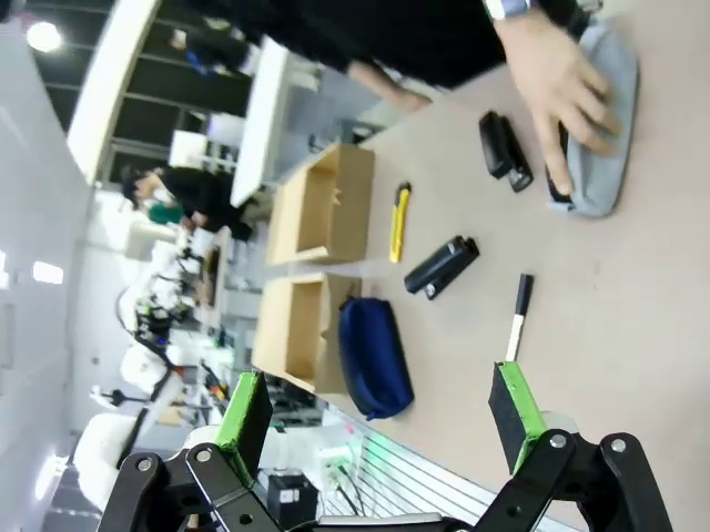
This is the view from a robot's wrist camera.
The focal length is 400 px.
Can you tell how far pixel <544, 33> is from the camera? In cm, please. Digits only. 30.7
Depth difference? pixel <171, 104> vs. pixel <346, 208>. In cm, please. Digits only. 428.6
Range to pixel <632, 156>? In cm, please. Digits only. 34.7
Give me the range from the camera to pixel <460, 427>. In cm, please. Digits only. 52.5
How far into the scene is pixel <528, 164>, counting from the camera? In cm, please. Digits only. 48.1
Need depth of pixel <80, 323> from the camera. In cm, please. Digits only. 472.8
